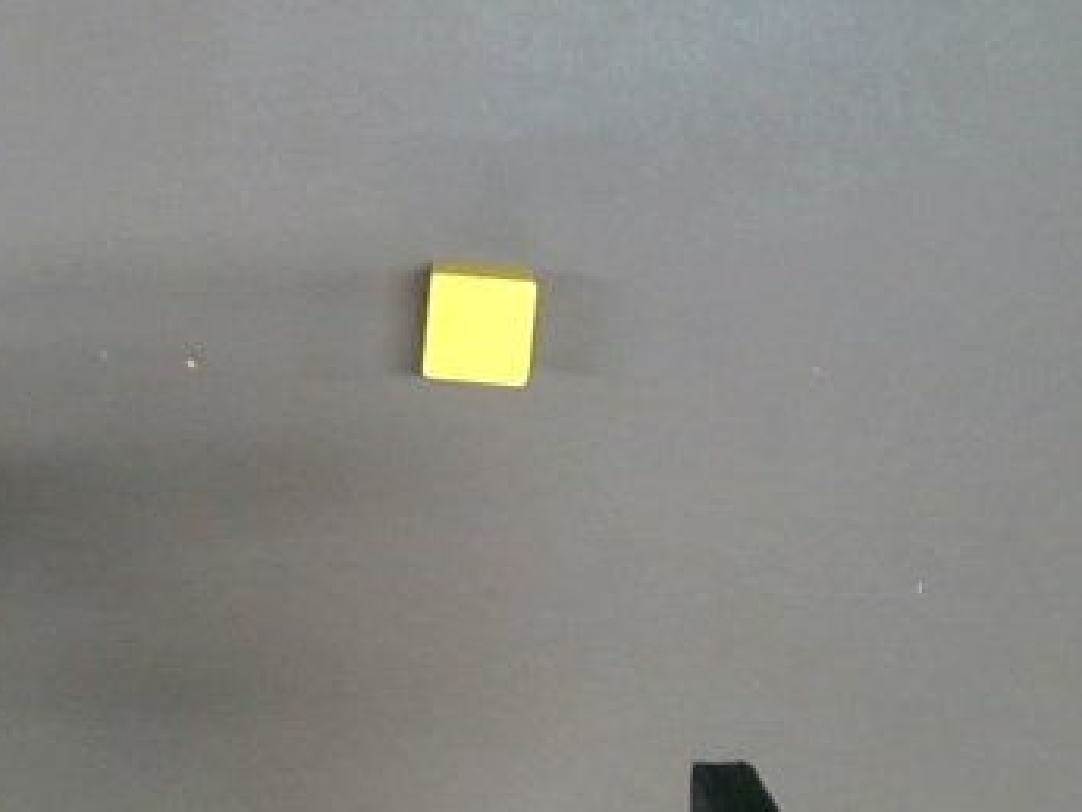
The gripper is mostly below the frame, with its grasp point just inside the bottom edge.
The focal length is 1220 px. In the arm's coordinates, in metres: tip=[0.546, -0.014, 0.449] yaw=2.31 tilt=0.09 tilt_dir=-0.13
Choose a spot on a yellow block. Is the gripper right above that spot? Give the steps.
Yellow block: pixel (478, 327)
Going straight down, the gripper lands at: (442, 324)
Offset right in the image ≈ 0.016 m
Offset up in the image ≈ -0.001 m
Image right, in the arm's axes = (cos(yaw), sin(yaw)) = (cos(2.31), sin(2.31)) = (-0.674, 0.739)
Image up, in the arm's axes = (-sin(yaw), cos(yaw)) = (-0.739, -0.674)
Move = offset right · image right + offset up · image up = 0.016 · (-0.674, 0.739) + (-0.001) · (-0.739, -0.674) = (-0.010, 0.012) m
New position = tip + move = (0.546, -0.014) + (-0.010, 0.012) = (0.536, -0.002) m
Length of the move = √((-0.010)² + 0.012²) = 0.016 m
Lined up (within 0.02 m)? 0.016 < 0.02, so yes
